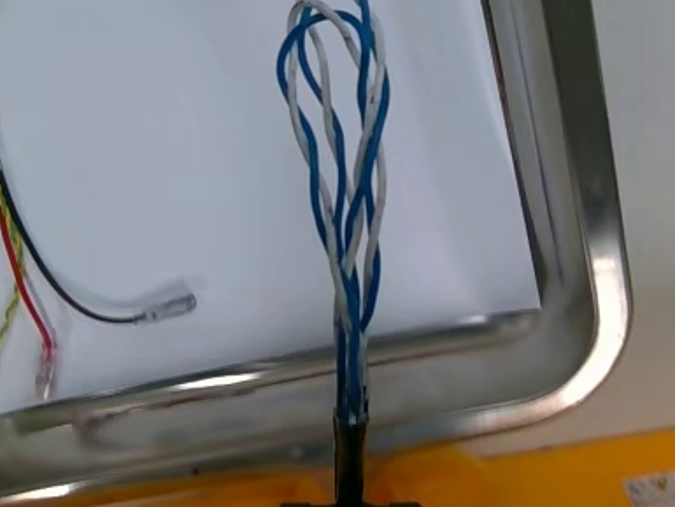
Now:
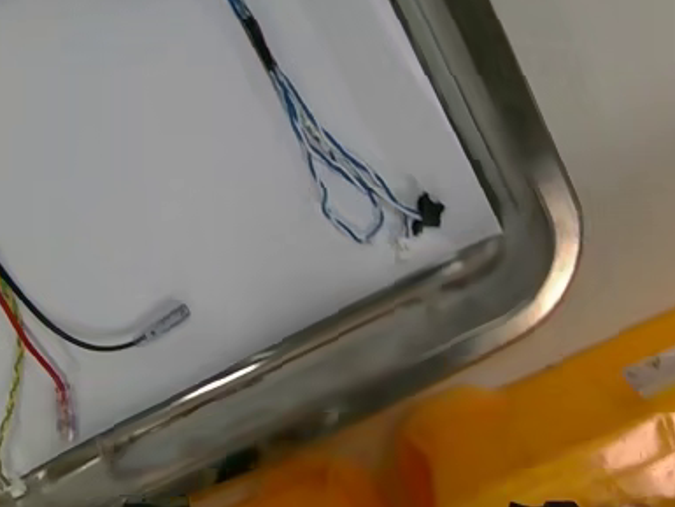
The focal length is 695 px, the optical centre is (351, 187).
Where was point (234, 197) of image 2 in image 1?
[270, 201]
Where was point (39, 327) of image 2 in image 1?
[40, 279]
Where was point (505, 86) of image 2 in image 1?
[591, 170]
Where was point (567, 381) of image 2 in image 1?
[563, 472]
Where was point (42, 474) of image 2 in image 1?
[10, 422]
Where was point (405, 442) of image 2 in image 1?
[381, 485]
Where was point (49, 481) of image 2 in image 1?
[17, 434]
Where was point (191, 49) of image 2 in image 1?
[265, 39]
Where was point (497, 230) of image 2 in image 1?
[535, 305]
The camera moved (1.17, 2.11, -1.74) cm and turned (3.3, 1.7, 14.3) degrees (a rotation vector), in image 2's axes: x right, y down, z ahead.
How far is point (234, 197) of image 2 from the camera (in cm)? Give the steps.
Match in image 1: (270, 201)
Lens distortion: small
Without the rotation = (270, 201) rotated by (-3.3, -1.7, -14.3) degrees = (260, 263)
Shift in y = 263 − 197 = 66 px
Pixels from centre = 263 − 187 = 76 px
Depth = (focal length × move down − pixels from centre × move ahead) ÷ shift = (695 × 2.11 − 76 × (-1.74)) ÷ 66 = (1466.45 − (-132.24)) ÷ 66 = 1598.69 ÷ 66 = 24.2 cm
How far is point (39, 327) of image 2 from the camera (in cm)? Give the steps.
Match in image 1: (40, 279)
Lens distortion: small
Without the rotation = (40, 279) rotated by (-3.3, -1.7, -14.3) degrees = (49, 400)
Shift in y = 400 − 327 = 73 px
Pixels from centre = 400 − 187 = 213 px
Depth = (focal length × move down − pixels from centre × move ahead) ÷ shift = (695 × 2.11 − 213 × (-1.74)) ÷ 73 = (1466.45 − (-370.62)) ÷ 73 = 1837.07 ÷ 73 = 25.2 cm
